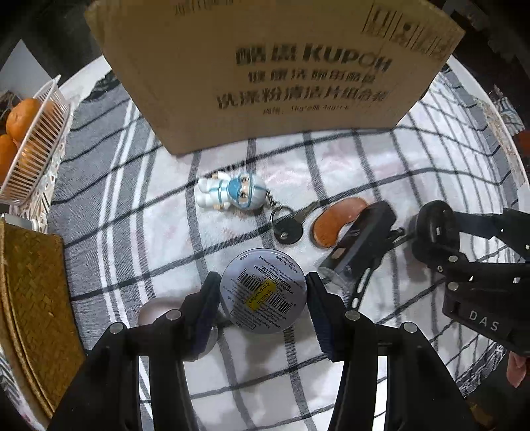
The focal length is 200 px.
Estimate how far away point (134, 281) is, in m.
0.146
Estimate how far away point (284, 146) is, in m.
0.169
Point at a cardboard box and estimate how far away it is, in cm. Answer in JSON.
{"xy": [212, 72], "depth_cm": 8.7}
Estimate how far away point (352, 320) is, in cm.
6.9
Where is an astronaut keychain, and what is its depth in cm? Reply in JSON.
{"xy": [245, 192], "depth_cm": 13.6}
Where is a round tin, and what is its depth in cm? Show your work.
Location: (264, 289)
Opposite edges: (220, 291), (306, 291)
Apparent size = 306 - 220 = 86 px
True size ≈ 4.6 cm
Distance from the camera = focal length · true size / apparent size = 200 · 4.6 / 86 = 10.7 cm
